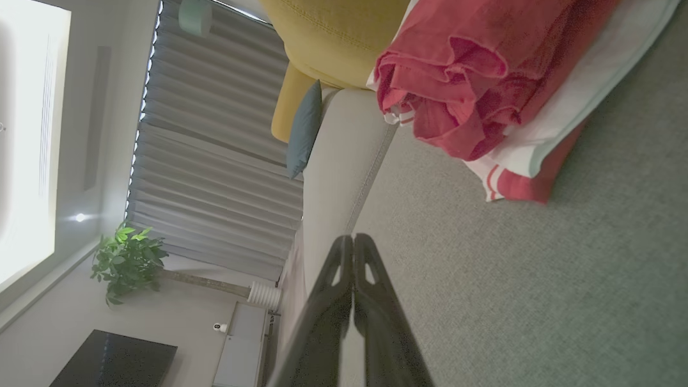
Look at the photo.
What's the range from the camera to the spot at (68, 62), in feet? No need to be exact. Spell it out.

nine feet

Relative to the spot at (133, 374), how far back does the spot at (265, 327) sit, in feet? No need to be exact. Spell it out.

two feet

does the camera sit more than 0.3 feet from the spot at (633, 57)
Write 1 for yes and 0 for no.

1

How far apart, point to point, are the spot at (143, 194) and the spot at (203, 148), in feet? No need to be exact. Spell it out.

three feet

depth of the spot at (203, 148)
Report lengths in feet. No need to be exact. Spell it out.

twelve feet

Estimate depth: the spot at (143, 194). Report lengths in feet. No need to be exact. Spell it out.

thirteen feet

